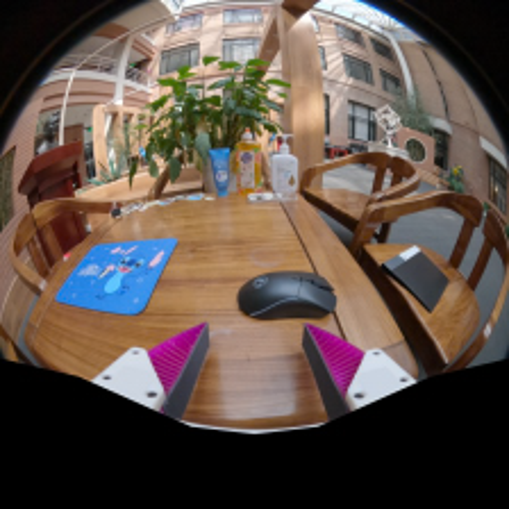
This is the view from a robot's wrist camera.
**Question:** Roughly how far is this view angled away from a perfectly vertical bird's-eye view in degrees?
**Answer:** 56

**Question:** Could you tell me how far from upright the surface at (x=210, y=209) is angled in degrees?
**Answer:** 90

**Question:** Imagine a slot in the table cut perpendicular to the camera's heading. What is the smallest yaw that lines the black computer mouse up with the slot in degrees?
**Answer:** 2

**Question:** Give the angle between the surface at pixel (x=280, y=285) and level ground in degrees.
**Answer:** 14

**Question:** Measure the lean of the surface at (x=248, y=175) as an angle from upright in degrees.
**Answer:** 2

